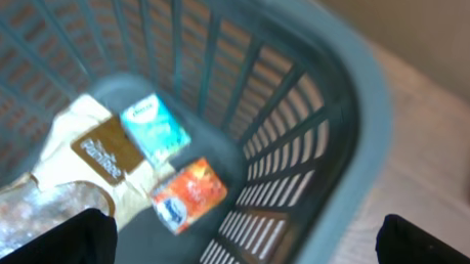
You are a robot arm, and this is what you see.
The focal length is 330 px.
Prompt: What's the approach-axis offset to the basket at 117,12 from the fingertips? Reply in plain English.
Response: The along-axis distance from the fingertips to the basket at 117,12 works out to 25.1 centimeters.

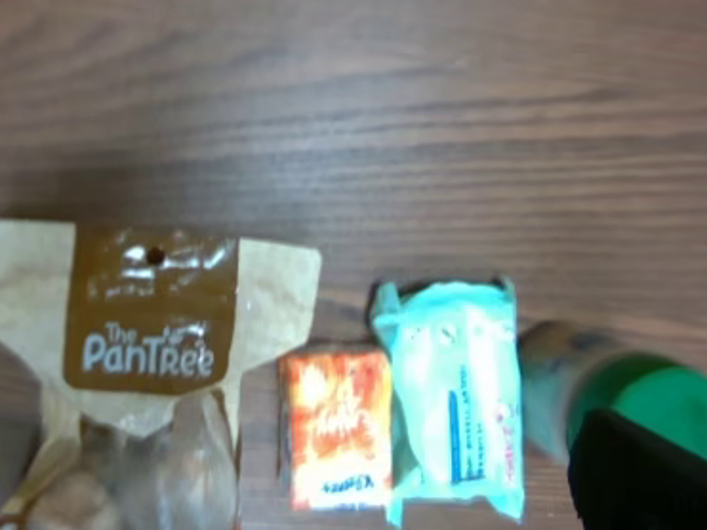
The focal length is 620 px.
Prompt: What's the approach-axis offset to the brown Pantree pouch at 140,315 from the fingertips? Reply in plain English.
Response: The along-axis distance from the fingertips to the brown Pantree pouch at 140,315 works out to 14.0 centimeters.

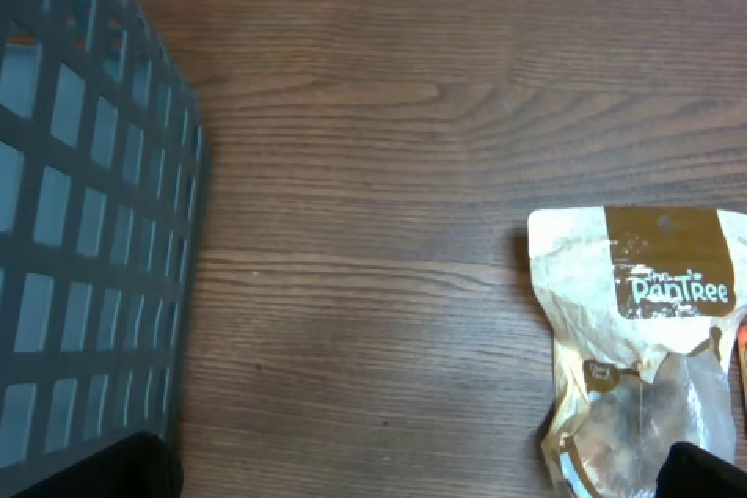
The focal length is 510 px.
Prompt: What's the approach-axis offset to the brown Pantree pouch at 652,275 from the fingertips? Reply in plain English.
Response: The along-axis distance from the fingertips to the brown Pantree pouch at 652,275 works out to 17.8 centimeters.

